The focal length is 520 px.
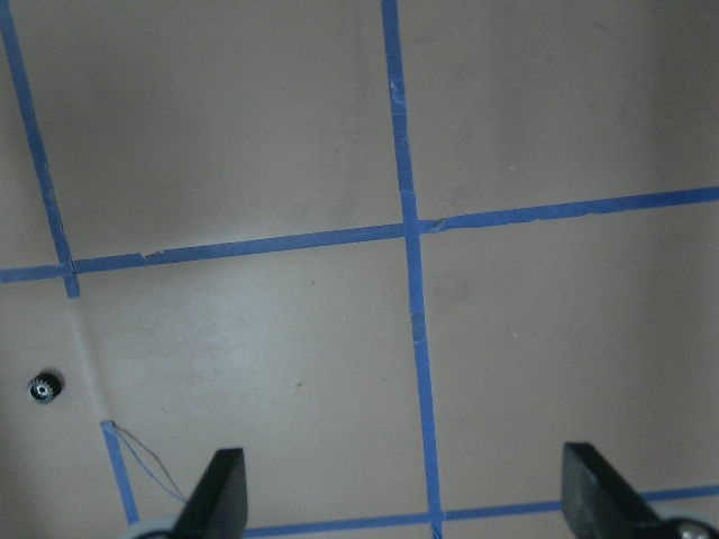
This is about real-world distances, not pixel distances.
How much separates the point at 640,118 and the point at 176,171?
312 millimetres

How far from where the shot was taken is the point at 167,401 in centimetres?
40.0

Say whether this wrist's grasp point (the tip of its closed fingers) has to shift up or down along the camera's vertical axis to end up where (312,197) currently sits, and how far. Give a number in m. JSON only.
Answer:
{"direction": "up", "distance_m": 0.107}

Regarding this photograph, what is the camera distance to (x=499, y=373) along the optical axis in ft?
1.285

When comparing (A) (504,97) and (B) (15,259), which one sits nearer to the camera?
(A) (504,97)

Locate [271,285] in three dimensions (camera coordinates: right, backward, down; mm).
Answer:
(-65, -376, 12)

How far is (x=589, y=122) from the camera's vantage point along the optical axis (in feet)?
1.130

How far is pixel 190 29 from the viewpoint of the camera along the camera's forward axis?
33.2 cm

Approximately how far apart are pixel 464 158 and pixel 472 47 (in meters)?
0.070

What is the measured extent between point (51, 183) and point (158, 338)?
0.428ft

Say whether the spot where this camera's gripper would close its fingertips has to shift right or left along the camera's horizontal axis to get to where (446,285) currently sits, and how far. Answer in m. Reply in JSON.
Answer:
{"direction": "right", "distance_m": 0.049}

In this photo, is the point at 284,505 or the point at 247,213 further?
the point at 284,505

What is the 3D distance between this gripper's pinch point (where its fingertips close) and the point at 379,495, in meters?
0.288

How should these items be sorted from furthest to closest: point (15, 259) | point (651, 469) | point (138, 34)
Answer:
point (651, 469), point (15, 259), point (138, 34)

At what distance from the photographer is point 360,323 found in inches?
15.06

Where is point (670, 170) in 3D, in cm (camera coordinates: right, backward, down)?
(20.8, -35.2, -6.7)

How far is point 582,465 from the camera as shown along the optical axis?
131 millimetres

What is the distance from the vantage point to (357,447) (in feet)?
1.342

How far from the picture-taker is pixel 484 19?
329 millimetres

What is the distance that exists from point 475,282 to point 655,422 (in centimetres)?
18.3

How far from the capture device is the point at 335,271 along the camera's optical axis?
372 millimetres

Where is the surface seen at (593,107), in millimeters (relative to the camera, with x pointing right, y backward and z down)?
(152, -342, -106)

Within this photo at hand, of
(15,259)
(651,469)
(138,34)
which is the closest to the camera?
(138,34)

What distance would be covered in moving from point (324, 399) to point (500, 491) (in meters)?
0.162

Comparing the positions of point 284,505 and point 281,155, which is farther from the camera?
point 284,505

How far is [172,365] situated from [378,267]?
17.2cm

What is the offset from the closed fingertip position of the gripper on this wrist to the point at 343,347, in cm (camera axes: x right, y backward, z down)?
(-2.6, -22.7, 0.0)
